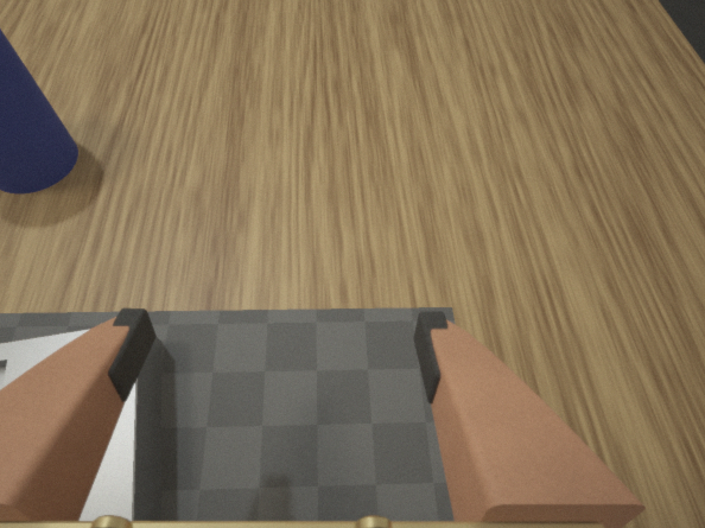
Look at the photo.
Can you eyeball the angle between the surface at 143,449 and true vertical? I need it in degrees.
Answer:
0°.
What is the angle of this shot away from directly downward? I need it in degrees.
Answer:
30°.
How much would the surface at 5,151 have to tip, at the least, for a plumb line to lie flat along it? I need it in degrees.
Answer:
2°.
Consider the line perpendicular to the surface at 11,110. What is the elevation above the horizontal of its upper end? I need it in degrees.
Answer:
2°.
